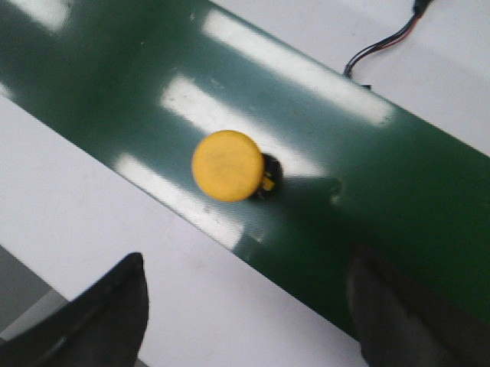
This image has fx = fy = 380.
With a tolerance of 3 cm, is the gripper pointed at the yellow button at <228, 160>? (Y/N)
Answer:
Y
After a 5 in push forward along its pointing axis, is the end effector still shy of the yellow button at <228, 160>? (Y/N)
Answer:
N
